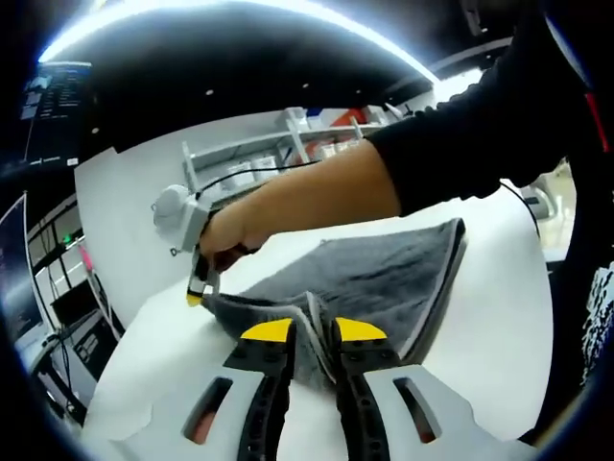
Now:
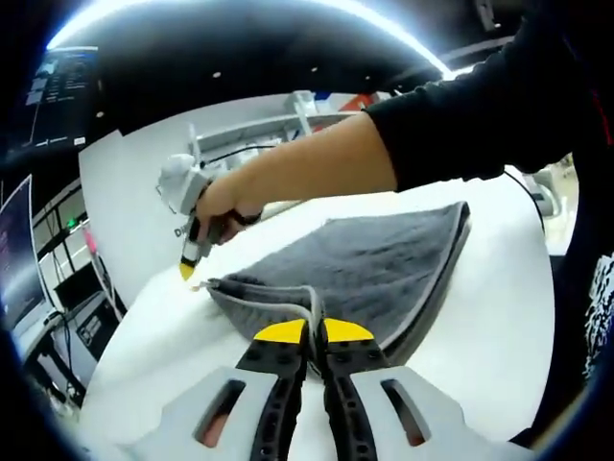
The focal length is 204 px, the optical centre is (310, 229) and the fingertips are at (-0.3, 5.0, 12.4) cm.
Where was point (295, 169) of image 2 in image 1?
[299, 200]
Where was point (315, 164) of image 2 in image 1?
[320, 194]
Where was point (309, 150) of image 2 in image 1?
[313, 180]
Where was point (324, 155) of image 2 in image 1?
[329, 184]
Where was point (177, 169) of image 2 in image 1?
[172, 205]
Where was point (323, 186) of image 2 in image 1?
[328, 216]
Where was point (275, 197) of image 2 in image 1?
[280, 228]
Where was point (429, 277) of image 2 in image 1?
[424, 303]
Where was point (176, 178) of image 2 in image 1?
[172, 215]
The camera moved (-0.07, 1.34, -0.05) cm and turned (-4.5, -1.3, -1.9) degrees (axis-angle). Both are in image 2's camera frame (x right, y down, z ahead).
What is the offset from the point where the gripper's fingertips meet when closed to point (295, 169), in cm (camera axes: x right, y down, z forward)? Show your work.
In image 1: (299, 200)
Lens distortion: too large to triangulate
Depth ≈ 20.4 cm
Right of the camera ≈ -1.6 cm
Down from the camera ≈ -6.2 cm
From the fingertips = (right, down, depth) − fingertips = (-1.6, -6.2, 20.4) − (-0.3, 5.0, 12.4) = (-1.3, -11.2, 8.0) cm
Would the fingertips close on that exact spot? no
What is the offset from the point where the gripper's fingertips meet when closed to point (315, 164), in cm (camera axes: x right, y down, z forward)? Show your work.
In image 1: (320, 194)
Lens distortion: too large to triangulate
Depth ≈ 19.6 cm
Right of the camera ≈ 0.5 cm
Down from the camera ≈ -6.4 cm
From the fingertips = (right, down, depth) − fingertips = (0.5, -6.4, 19.6) − (-0.3, 5.0, 12.4) = (0.8, -11.4, 7.2) cm
Would the fingertips close on that exact spot? no
